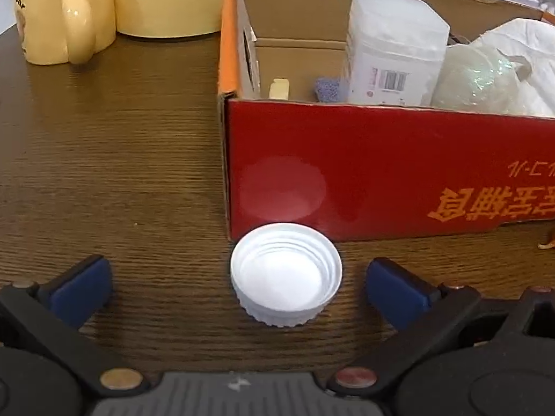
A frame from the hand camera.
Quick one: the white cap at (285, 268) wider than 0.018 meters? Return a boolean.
True
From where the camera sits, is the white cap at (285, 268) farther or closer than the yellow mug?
Closer
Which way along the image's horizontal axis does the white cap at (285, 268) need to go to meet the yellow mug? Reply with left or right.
Left
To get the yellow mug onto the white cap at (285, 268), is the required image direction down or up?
Down
